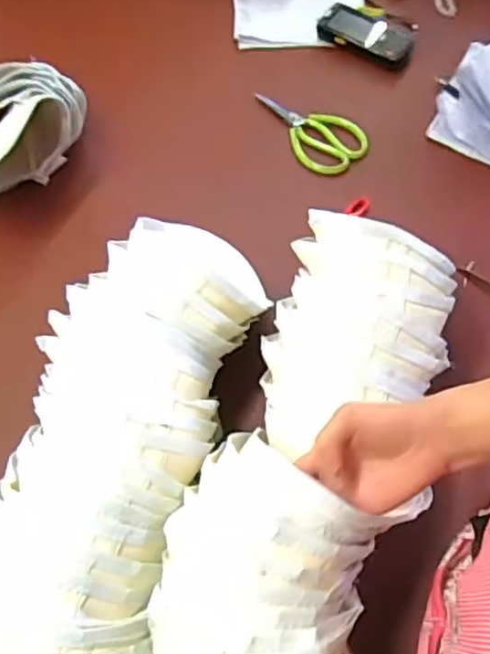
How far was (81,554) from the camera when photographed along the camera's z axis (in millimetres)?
476

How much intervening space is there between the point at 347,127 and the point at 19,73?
0.438 meters

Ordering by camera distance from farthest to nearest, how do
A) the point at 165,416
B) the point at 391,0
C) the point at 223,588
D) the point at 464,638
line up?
the point at 391,0, the point at 165,416, the point at 223,588, the point at 464,638

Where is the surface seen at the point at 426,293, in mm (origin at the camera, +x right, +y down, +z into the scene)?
(184, -29, 634)

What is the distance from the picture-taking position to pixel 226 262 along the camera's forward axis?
76.8cm

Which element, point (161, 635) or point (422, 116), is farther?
point (422, 116)

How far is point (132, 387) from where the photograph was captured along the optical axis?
0.554 meters

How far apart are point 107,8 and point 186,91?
20.0 cm

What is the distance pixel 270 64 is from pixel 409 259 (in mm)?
508

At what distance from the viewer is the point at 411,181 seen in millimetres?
924

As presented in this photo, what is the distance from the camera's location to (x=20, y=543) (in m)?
0.475

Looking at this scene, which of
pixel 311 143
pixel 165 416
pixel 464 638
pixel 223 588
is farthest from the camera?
pixel 311 143

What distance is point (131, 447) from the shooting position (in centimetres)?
52.4

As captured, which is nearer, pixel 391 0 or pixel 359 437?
pixel 359 437

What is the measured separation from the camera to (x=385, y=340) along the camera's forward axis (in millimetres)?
596

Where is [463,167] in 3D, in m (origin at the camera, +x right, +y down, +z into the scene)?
(0.312, -0.217, 0.916)

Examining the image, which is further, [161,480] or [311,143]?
[311,143]

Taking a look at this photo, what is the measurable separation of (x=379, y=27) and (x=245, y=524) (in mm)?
837

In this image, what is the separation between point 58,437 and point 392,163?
2.098ft

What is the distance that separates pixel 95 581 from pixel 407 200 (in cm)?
68.4

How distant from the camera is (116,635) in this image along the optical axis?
467mm

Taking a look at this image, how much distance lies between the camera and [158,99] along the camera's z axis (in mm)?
1027

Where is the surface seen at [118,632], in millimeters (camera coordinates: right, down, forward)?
(-103, 248, 469)
